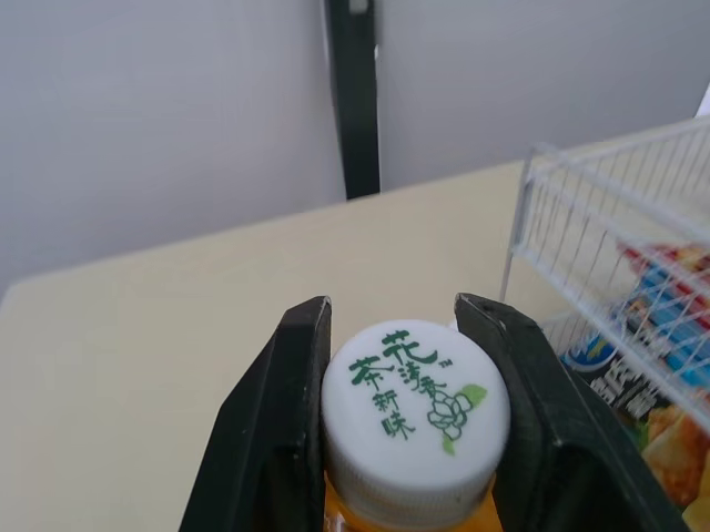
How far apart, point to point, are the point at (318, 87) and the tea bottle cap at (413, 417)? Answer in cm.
69.0
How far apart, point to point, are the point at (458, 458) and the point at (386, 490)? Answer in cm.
1.1
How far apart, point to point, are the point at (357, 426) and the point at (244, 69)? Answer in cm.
66.3
